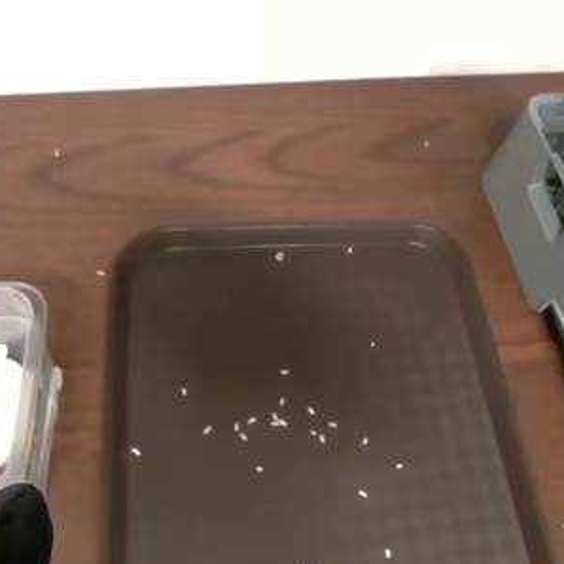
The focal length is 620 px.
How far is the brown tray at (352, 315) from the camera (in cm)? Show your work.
Actual size ≈ 30.0 cm
Edge pixels: (108, 430), (513, 430)
Size in the image = 513 − 108 = 405 px
Distance = focal length × actual size / size in the image = 620 × 30.0 / 405 = 45.9 cm
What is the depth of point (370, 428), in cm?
45.9
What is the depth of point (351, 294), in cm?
51.5
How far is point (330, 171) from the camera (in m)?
0.585
